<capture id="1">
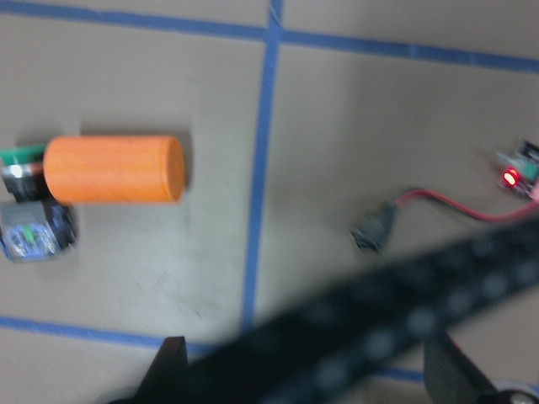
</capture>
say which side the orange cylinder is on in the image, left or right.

left

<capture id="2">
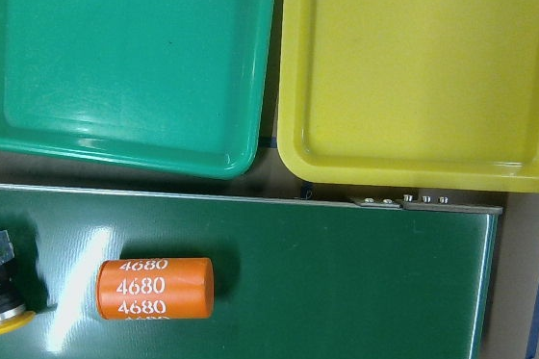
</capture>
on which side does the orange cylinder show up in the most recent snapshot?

left

